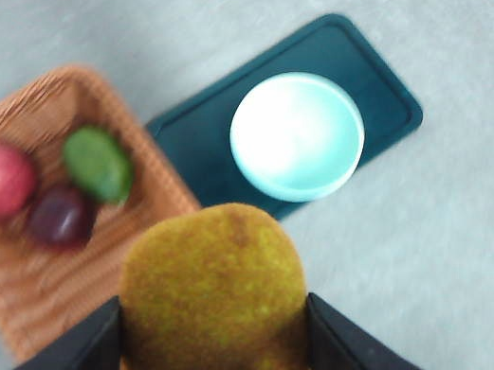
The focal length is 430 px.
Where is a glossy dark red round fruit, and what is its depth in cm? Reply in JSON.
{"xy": [62, 217], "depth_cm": 37.5}
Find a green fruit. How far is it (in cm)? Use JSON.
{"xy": [100, 167], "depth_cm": 38.9}
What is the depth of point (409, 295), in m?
0.427
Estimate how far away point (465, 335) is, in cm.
41.9
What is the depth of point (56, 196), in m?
0.380
